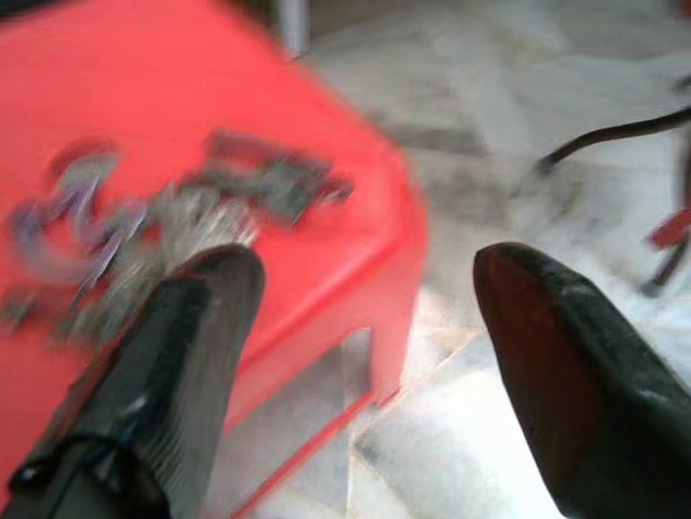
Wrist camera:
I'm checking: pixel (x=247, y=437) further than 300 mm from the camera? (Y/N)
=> Y
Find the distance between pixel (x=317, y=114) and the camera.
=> 23.0 cm
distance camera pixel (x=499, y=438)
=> 59.1 cm
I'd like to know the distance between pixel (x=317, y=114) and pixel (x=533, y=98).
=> 80.6 cm
